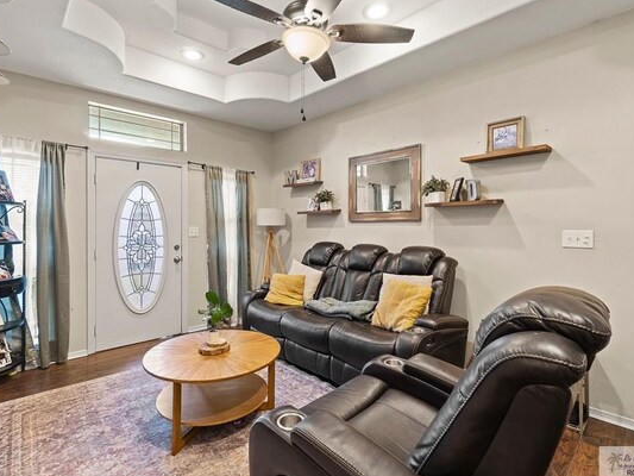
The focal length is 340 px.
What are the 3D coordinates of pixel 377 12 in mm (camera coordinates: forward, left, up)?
(2827, -498, 1864)

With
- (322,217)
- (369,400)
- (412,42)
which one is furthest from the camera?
(322,217)

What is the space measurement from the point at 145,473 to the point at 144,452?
187 mm

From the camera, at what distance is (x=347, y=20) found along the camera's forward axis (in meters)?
2.94

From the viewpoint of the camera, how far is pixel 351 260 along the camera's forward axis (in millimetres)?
3721

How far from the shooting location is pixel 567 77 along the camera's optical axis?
2627 mm

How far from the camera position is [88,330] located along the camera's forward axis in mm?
3595

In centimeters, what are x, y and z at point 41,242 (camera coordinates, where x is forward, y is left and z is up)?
(323, 266, -4)

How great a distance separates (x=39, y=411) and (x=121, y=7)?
3.07 meters

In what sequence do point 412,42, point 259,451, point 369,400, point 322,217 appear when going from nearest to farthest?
point 259,451
point 369,400
point 412,42
point 322,217

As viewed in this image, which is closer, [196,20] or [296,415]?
[296,415]

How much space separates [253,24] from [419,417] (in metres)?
3.28

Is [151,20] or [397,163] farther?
[397,163]

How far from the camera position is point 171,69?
355 cm

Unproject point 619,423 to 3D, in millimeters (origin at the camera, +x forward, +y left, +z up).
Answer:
(2424, -2060, -1261)

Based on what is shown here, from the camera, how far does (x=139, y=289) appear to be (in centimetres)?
399

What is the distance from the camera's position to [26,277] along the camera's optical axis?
126 inches

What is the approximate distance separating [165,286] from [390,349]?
115 inches

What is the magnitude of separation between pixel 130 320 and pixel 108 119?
231cm

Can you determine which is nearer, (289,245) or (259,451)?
(259,451)

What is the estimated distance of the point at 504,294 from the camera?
2.96m

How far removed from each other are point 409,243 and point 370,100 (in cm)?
170

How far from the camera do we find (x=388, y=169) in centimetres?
381
